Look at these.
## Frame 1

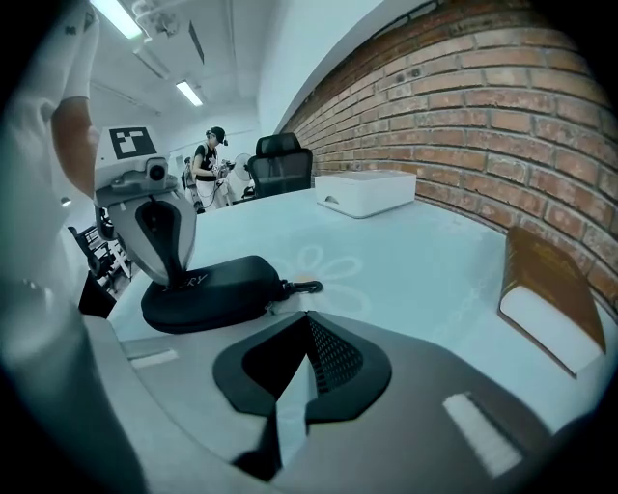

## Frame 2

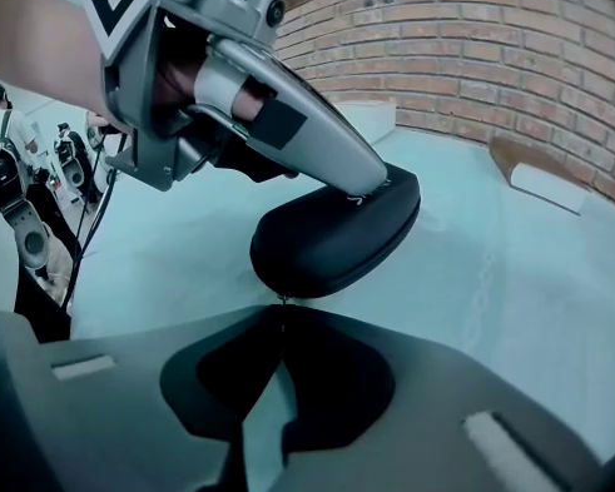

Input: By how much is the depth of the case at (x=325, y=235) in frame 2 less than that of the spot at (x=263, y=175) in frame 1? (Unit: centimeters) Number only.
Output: 96.6
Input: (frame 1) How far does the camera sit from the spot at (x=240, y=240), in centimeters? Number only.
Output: 30.0
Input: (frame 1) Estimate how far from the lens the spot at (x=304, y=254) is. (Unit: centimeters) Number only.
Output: 22.9
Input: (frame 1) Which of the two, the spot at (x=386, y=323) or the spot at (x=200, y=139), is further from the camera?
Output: spot at (x=200, y=139)
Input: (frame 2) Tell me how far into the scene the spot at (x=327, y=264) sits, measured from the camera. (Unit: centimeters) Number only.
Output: 9.9
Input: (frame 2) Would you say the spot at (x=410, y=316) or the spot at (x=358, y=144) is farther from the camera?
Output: spot at (x=410, y=316)
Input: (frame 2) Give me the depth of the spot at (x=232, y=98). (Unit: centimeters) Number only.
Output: 6.6
